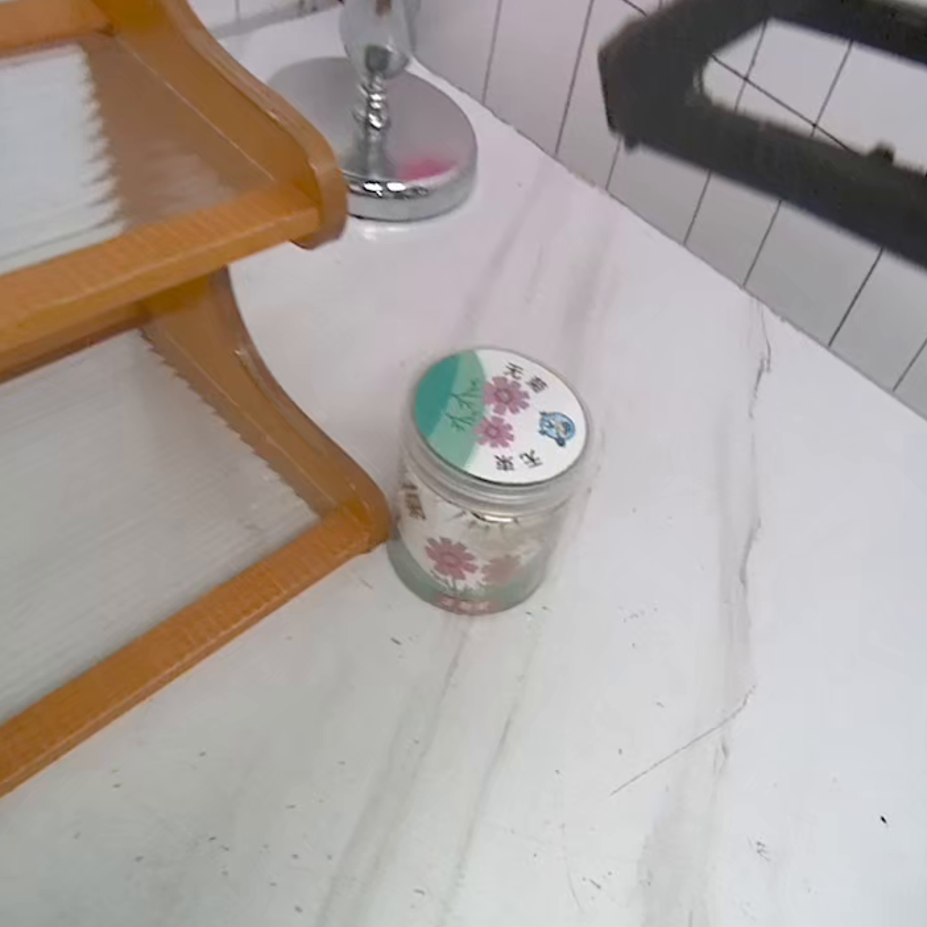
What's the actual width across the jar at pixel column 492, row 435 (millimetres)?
71
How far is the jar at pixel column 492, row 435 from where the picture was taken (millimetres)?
363
